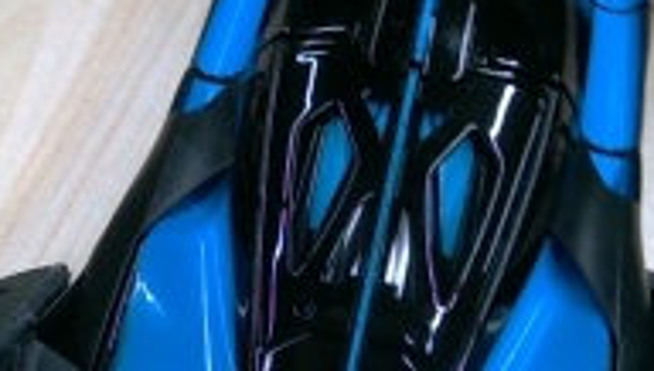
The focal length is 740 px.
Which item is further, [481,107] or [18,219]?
[18,219]

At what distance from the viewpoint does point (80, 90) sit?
133 mm

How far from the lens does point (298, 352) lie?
0.233 feet

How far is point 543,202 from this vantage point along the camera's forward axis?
81 millimetres

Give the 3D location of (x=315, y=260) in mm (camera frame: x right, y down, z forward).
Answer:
(-1, 8, 76)

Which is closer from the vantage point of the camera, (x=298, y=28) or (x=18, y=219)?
(x=298, y=28)

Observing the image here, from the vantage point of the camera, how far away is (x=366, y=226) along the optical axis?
0.077 m

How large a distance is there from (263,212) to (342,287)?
1.2 centimetres

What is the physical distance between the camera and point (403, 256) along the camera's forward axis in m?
0.075

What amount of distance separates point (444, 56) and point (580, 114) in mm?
18

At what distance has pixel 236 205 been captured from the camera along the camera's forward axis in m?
0.081

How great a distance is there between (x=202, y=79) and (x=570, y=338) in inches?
2.04

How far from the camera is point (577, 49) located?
3.69 inches

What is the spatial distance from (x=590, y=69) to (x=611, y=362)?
38 mm

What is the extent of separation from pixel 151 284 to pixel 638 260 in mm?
52

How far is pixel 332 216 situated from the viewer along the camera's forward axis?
3.06 inches

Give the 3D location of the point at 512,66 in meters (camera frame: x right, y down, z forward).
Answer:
(0.021, -0.013, 0.088)

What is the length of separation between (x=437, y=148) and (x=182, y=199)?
0.028m

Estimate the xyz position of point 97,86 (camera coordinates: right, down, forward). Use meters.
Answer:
(-0.042, -0.018, 0.134)

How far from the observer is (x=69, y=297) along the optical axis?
8.1 cm
